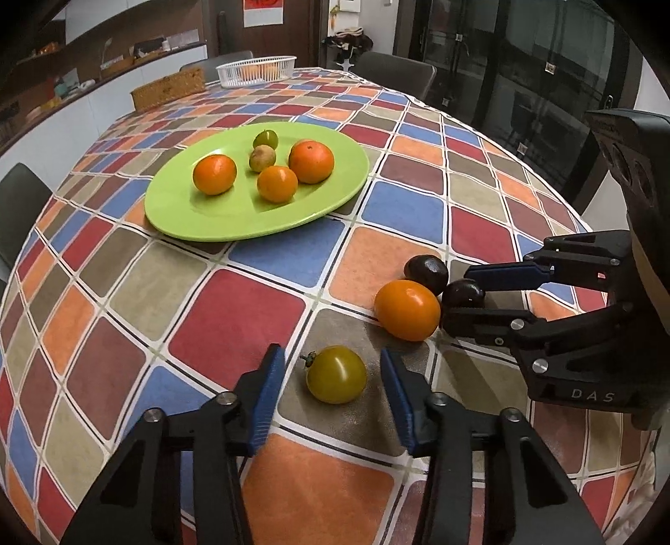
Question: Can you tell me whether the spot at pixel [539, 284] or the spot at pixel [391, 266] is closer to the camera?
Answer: The spot at pixel [539, 284].

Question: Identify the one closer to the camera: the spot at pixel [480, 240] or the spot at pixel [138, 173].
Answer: The spot at pixel [480, 240].

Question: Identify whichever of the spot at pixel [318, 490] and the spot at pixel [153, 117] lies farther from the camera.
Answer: The spot at pixel [153, 117].

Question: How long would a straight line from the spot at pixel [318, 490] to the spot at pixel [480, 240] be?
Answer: 21.7 centimeters.

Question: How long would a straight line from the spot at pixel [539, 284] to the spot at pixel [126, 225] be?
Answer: 34.6 centimeters.

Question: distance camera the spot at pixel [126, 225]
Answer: 19.2 centimeters.

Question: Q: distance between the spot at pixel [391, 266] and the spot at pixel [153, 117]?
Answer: 72.6 centimeters.

